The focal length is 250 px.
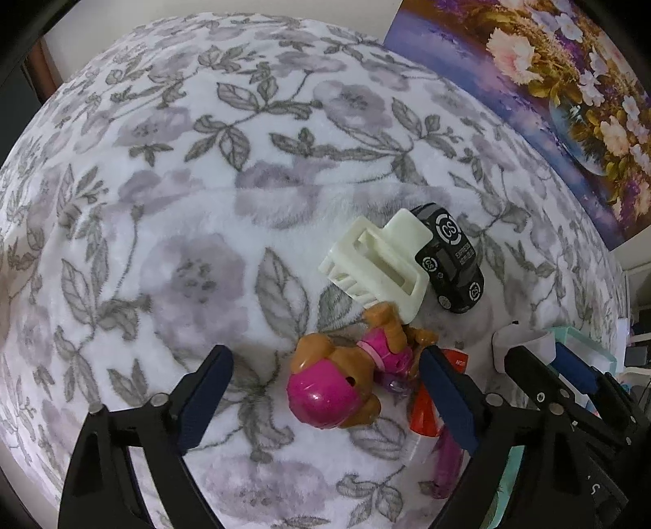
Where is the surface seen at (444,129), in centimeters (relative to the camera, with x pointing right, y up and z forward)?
(11.4, 14.3, 18.6)

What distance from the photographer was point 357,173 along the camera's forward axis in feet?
0.508

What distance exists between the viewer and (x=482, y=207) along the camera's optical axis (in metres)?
0.164

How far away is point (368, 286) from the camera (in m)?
0.110

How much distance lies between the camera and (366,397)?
0.097 m

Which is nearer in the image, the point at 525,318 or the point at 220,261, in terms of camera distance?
the point at 220,261

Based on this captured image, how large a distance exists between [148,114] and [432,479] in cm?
36.3

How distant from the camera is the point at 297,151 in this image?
0.495 ft

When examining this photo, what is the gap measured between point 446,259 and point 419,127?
0.132m

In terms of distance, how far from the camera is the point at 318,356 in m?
0.100

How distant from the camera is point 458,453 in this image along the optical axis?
4.72 inches

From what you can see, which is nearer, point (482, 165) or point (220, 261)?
point (220, 261)

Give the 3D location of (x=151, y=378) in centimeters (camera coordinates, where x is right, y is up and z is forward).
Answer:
(-9.7, -5.5, 10.7)

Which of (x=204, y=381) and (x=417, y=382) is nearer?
(x=204, y=381)

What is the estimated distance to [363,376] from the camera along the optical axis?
3.88 inches

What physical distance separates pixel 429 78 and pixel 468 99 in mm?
60

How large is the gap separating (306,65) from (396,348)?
254 millimetres
